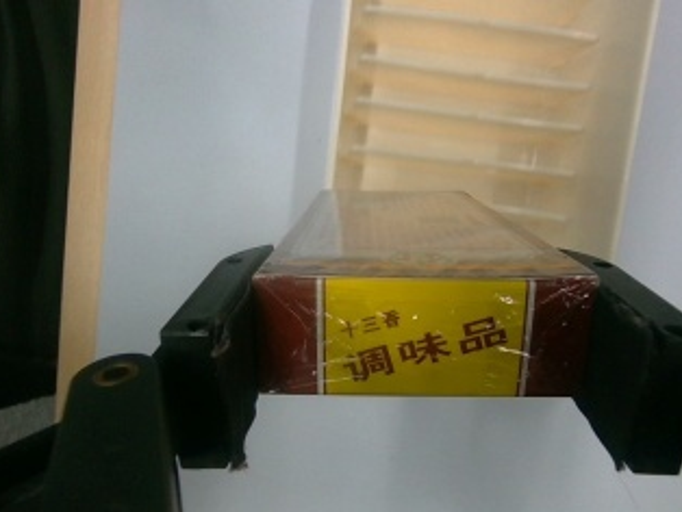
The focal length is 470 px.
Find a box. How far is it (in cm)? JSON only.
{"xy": [420, 302], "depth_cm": 7.9}
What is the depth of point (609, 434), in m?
0.078
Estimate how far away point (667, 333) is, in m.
0.068
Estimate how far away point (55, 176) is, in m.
0.346
